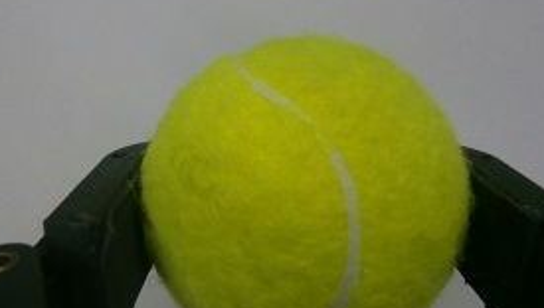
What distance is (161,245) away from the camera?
0.079m

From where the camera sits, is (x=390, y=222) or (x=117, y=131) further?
(x=117, y=131)

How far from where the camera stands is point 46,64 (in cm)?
20.8

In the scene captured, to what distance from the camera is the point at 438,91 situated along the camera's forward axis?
0.213 m

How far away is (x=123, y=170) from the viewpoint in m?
0.085

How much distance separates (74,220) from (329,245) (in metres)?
0.040

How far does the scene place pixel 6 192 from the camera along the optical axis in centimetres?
18.2

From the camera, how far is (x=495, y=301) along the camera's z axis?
0.263 feet

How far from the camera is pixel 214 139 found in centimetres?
7.2

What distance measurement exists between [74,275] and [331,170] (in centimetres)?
4.4

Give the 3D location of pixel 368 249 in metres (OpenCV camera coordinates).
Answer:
(0.015, 0.015, 0.067)

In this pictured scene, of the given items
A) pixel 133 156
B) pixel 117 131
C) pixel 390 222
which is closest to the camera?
pixel 390 222

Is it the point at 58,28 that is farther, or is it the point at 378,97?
the point at 58,28

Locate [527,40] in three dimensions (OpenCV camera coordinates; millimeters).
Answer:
(134, -60, 228)

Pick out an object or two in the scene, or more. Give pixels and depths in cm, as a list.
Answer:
- held tennis ball (303,200): 6.6 cm

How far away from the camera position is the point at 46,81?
204 millimetres

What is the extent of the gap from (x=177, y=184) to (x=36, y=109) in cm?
15.7

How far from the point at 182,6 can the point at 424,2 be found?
0.130 m
